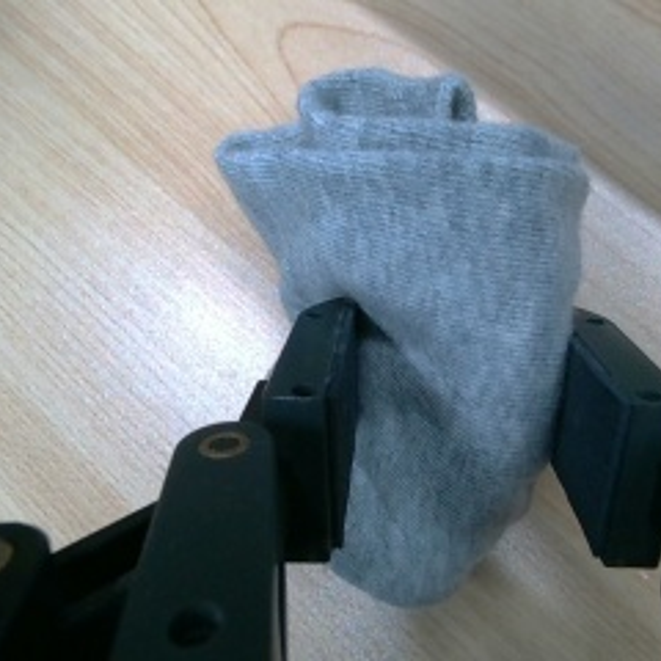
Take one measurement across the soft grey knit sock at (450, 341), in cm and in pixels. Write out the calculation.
Actual size ~ 6.9 cm
Edges: (373, 71), (503, 523)
Apparent size = sqrt((503 - 373)**2 + (523 - 71)**2) = 470 px
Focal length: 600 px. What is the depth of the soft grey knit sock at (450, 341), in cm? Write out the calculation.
Depth = focal length * actual size / apparent size = 600 * 6.9 / 470 = 8.8 cm
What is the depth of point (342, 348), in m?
0.083
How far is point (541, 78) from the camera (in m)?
0.127
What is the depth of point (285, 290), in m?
0.105
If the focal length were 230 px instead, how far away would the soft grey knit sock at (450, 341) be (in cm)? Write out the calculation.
Depth = focal length * actual size / apparent size = 230 * 6.9 / 470 = 3.4 cm
